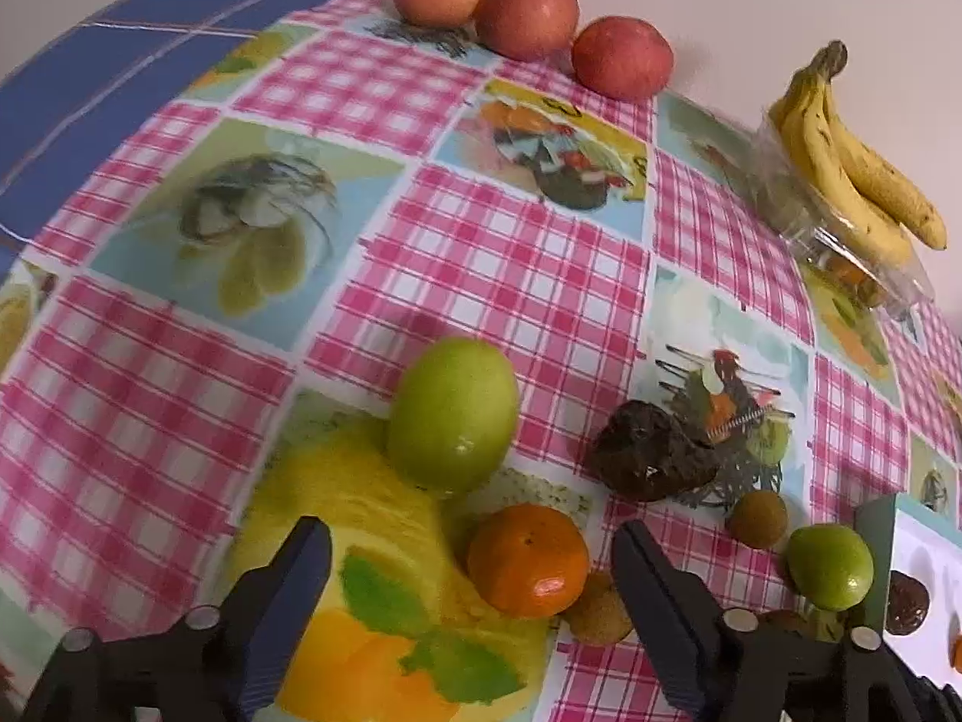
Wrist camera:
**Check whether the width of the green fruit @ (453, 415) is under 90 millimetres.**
yes

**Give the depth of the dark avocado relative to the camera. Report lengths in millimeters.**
146 millimetres

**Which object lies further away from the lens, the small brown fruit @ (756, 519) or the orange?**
the small brown fruit

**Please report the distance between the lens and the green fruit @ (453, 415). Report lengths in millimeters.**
133 millimetres

